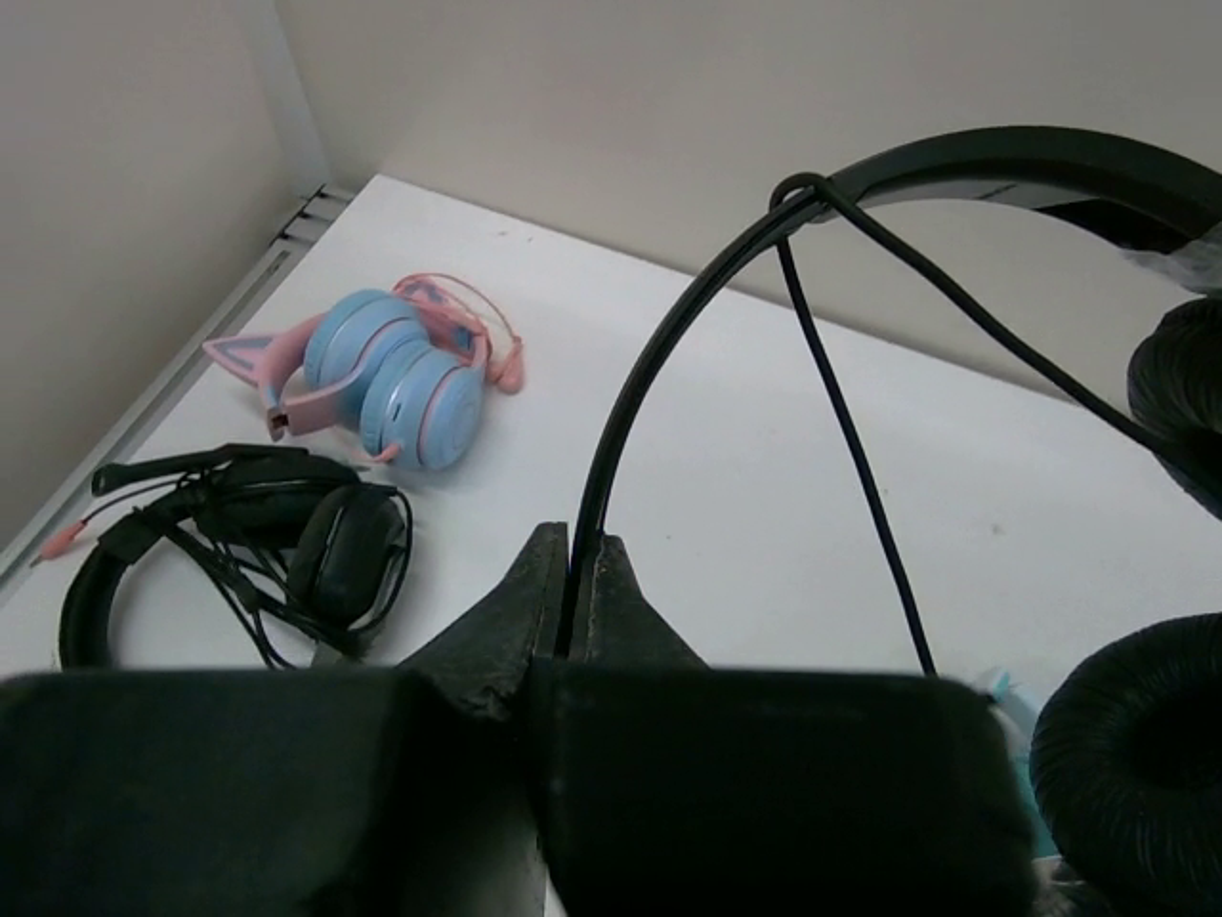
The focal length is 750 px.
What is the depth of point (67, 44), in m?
0.432
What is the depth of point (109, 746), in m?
0.032
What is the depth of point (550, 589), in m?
0.108
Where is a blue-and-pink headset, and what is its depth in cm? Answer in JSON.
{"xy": [396, 363], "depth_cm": 46.2}
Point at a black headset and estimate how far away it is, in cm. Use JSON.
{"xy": [264, 501], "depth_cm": 41.3}
